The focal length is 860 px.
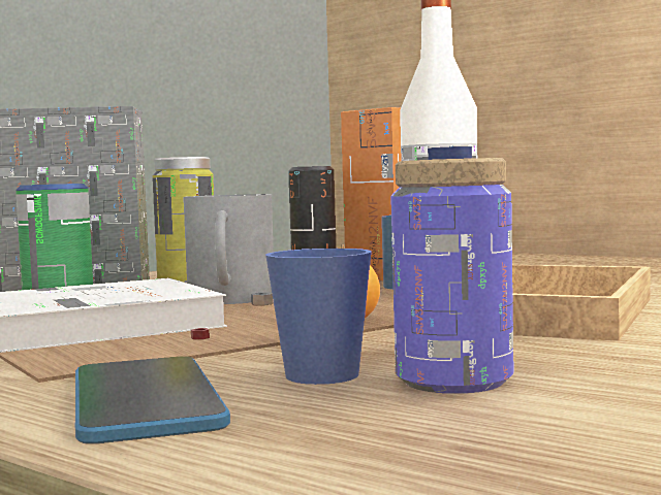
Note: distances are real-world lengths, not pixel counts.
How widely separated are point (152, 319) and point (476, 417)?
0.331 m

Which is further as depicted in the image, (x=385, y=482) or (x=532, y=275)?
(x=532, y=275)

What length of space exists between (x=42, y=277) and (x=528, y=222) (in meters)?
0.758

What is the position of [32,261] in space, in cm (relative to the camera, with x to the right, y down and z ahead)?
(-27.7, 1.3, 80.3)

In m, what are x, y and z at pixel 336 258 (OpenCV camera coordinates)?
(0.003, 0.006, 0.501)

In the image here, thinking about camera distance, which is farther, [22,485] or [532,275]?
[532,275]

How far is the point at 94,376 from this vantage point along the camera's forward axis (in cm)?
51.6

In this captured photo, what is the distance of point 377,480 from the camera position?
0.350m

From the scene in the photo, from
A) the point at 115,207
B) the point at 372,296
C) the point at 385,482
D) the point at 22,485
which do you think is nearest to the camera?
the point at 385,482

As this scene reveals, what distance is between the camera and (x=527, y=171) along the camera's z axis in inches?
51.06

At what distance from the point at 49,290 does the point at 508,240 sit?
459 mm

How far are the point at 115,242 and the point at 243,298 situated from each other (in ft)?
0.539

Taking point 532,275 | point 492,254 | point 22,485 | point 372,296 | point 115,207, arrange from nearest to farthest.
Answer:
1. point 22,485
2. point 492,254
3. point 372,296
4. point 532,275
5. point 115,207

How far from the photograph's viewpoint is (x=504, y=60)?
4.282 ft

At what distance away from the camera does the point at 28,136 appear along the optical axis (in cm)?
89.5

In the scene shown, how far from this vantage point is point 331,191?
39.05 inches

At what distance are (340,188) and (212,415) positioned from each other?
43.88 inches

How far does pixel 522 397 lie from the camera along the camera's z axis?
0.471 meters

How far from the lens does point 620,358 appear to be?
56.2cm

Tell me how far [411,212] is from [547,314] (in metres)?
0.208

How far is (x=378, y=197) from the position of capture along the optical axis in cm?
100.7

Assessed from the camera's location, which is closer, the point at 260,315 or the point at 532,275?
the point at 260,315

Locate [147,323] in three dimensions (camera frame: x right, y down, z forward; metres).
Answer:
(-0.145, 0.060, 0.684)
